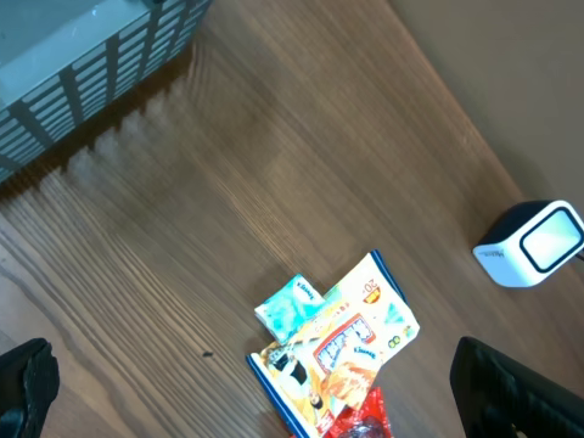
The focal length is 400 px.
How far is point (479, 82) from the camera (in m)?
0.575
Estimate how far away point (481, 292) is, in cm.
60.4
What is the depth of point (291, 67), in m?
0.525
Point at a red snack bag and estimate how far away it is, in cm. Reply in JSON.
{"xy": [369, 417], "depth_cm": 51.2}
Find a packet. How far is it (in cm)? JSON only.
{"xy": [315, 371], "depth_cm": 48.7}
